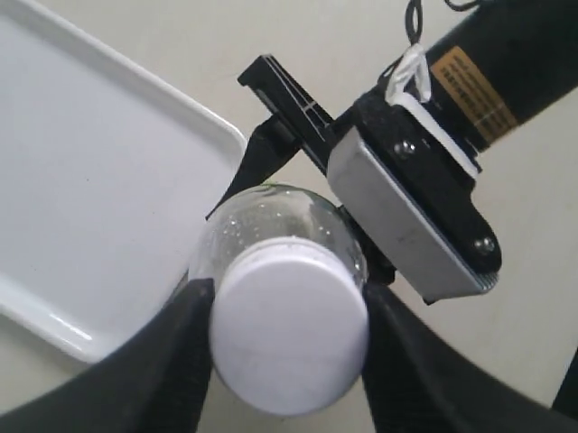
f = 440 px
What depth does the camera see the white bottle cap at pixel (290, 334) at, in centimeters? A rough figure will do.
Approximately 10 cm
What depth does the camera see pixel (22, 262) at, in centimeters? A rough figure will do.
Approximately 32 cm
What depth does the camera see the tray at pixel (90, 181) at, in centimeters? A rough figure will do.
Approximately 33 cm
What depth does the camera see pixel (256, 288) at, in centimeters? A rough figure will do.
Approximately 10 cm
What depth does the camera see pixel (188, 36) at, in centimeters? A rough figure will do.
Approximately 35 cm
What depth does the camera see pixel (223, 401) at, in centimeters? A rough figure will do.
Approximately 7 cm
